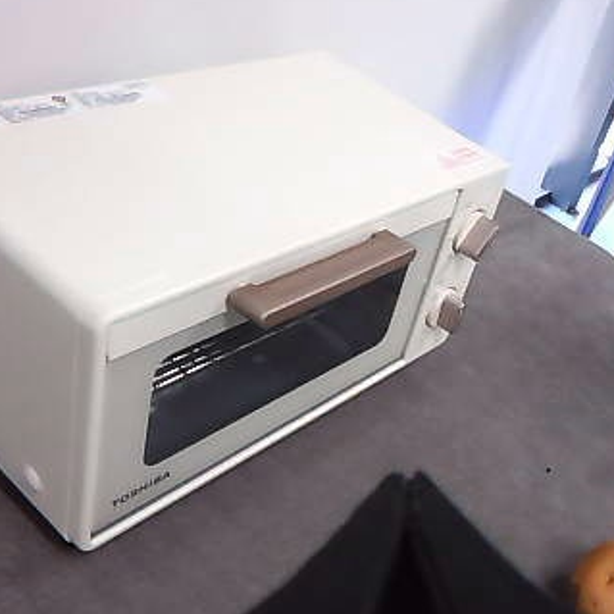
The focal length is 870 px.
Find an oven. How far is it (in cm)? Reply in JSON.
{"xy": [191, 276], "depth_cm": 44.4}
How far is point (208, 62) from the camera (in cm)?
90.1
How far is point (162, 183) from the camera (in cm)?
50.3
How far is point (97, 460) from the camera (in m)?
0.465
